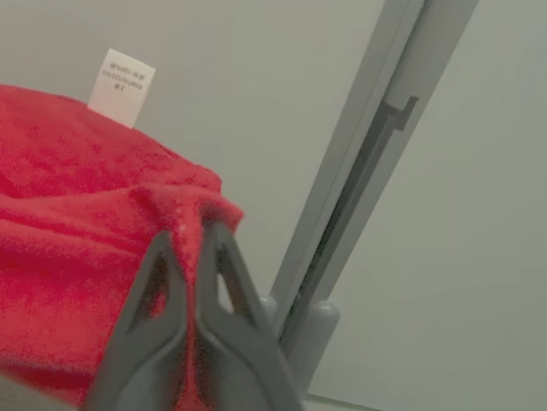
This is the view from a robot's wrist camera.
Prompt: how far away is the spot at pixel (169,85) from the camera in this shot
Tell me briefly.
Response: Its depth is about 50.3 cm.

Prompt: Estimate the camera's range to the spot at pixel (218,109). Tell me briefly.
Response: Its depth is about 51.5 cm.

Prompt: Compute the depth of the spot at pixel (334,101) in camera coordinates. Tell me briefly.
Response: Looks like 51.0 cm.

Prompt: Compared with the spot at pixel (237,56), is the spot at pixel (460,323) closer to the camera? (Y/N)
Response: N

